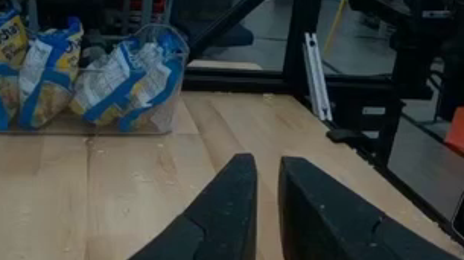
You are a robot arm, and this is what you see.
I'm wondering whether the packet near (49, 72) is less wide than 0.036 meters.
No.
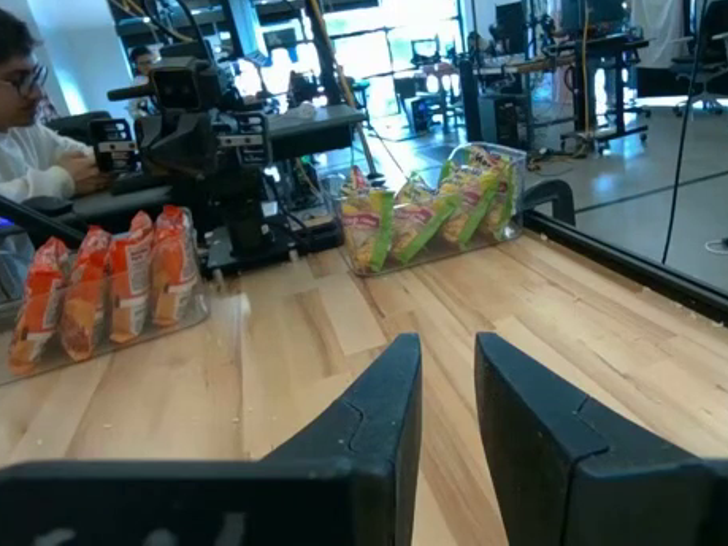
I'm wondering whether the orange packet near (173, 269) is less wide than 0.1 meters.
Yes.
